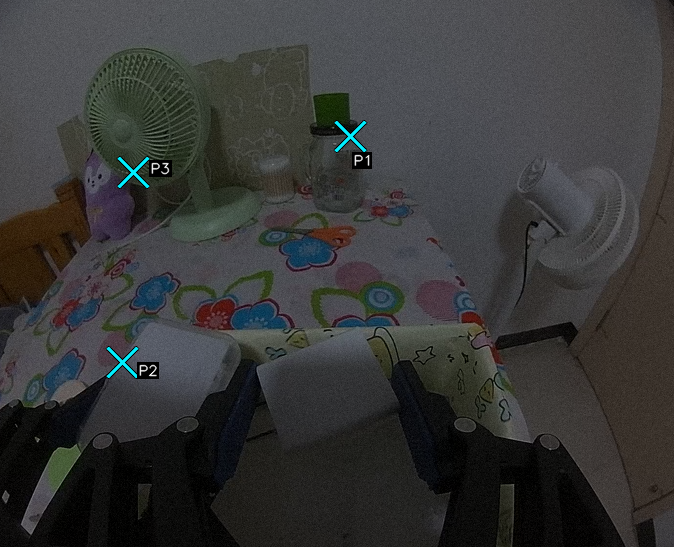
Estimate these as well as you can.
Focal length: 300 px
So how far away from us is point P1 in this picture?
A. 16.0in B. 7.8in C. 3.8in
A
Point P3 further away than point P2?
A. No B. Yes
B
